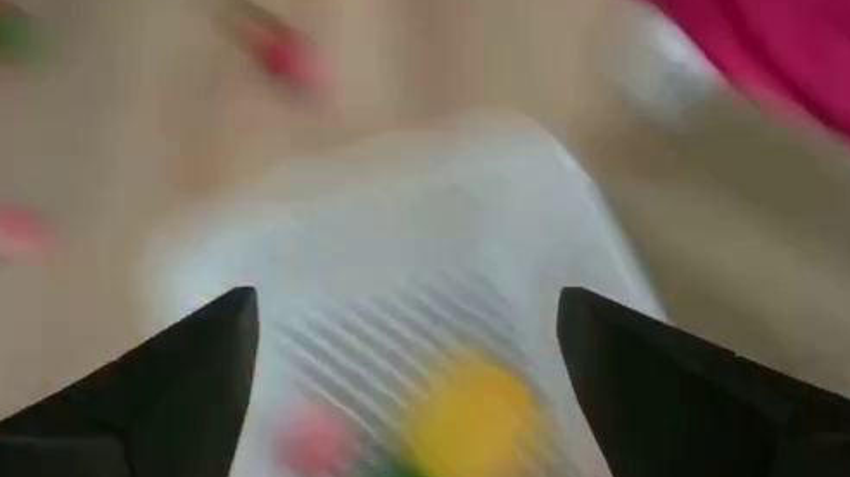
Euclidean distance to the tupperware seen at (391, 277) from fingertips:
6.2 inches
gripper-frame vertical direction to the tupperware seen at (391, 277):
down
